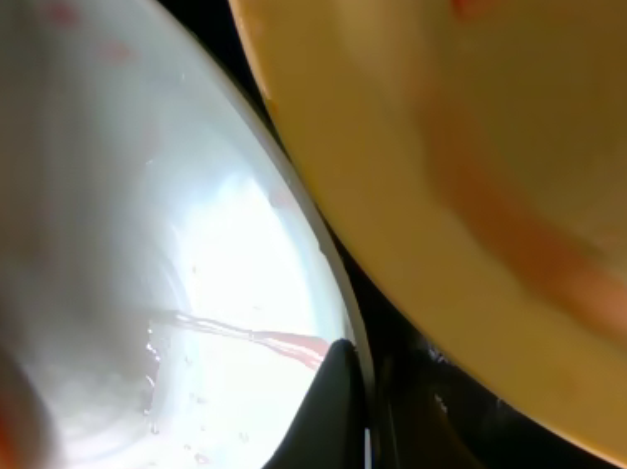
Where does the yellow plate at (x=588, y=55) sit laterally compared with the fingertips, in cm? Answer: Right 3.5 cm.
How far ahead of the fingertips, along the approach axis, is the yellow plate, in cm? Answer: 0.8 cm.
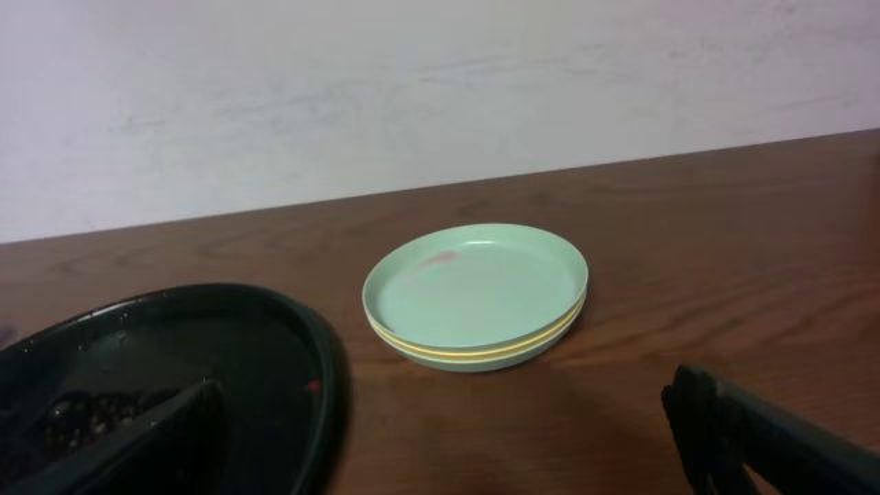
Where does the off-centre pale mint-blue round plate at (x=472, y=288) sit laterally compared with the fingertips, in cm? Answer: Right 3.0 cm.
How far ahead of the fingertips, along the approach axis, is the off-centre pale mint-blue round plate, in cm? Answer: 27.5 cm.
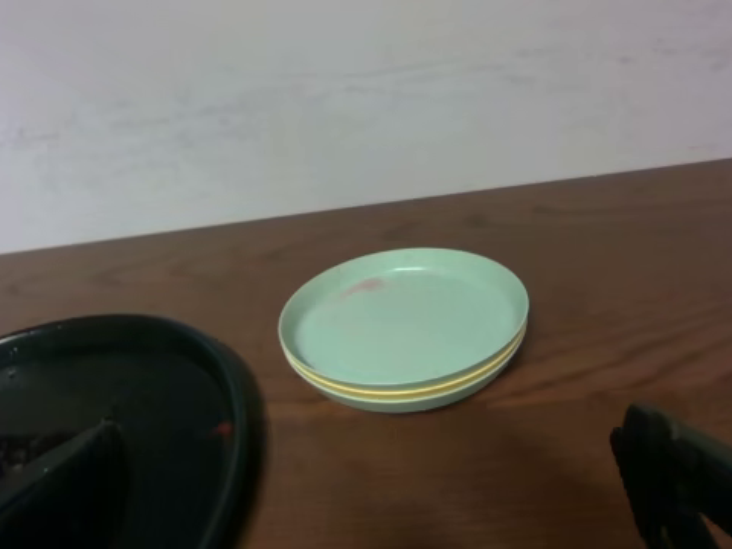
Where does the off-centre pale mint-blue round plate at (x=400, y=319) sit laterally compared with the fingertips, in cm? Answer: Right 3.0 cm.
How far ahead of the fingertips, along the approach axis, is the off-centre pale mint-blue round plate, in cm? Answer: 27.5 cm.
